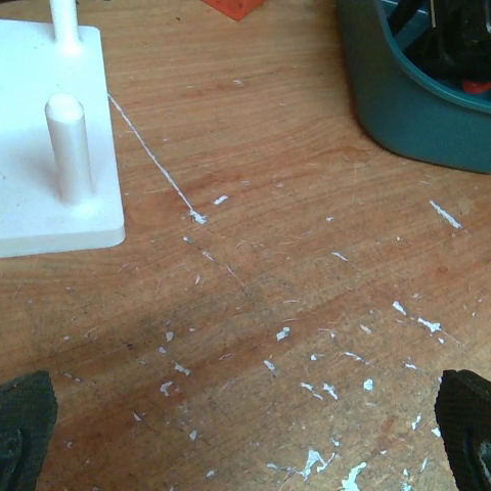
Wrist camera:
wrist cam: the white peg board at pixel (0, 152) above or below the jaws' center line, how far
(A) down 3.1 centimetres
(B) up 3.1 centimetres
B
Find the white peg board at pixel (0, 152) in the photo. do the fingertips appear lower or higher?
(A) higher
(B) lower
B
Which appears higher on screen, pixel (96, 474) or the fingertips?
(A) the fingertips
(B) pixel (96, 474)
A
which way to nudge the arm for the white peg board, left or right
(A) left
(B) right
A
